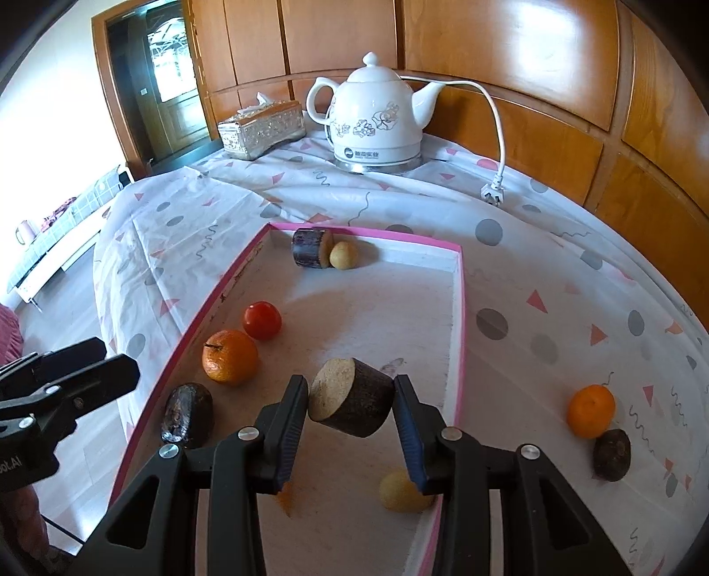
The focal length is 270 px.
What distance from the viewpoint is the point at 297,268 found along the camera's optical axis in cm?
24.8

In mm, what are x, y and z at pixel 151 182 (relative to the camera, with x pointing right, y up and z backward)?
(-479, 310, -484)

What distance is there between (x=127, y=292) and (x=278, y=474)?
1.077 feet

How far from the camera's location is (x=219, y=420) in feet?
0.532

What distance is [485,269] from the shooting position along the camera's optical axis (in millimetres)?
237

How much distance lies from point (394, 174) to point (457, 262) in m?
0.233

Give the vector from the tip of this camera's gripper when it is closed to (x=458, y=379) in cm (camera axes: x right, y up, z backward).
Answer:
(6.2, -0.4, -1.5)

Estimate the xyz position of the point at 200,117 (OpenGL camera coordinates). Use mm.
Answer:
(-2172, 2832, -2843)

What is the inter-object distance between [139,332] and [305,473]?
0.217 meters

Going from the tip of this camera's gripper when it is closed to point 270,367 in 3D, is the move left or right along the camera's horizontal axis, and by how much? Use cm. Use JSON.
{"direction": "left", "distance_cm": 5.7}

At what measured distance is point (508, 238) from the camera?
0.250m

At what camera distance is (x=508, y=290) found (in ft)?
0.725

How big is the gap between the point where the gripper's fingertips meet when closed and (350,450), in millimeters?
52

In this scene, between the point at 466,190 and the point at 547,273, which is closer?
the point at 547,273

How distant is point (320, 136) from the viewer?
1.709 feet

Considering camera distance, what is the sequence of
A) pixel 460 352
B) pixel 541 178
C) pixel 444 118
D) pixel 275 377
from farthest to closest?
pixel 444 118 → pixel 541 178 → pixel 275 377 → pixel 460 352

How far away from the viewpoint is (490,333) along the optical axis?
0.194 meters

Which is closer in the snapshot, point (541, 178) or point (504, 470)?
point (504, 470)

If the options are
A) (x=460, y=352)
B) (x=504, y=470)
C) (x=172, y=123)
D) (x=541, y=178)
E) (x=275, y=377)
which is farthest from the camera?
(x=172, y=123)

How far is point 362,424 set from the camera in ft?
0.344

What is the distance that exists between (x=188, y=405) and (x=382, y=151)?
391 mm

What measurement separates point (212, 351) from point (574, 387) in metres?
0.275

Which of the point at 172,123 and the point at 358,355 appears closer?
the point at 358,355

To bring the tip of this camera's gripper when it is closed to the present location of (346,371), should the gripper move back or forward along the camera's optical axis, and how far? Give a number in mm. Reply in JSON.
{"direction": "back", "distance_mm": 21}

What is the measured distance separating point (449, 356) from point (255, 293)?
0.168m

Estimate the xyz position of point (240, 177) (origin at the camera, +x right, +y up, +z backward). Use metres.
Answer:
(-0.195, 0.240, -0.427)

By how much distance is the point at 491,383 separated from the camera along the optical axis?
0.170 m
